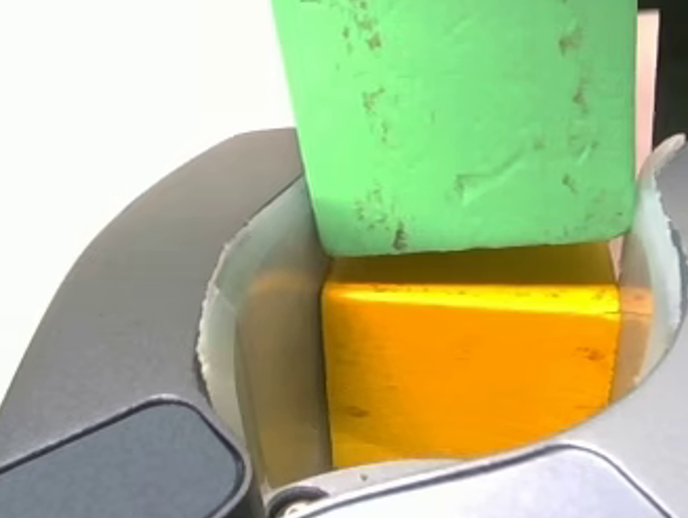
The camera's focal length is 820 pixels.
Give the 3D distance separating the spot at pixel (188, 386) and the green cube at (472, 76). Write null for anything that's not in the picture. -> About 4.4 centimetres.
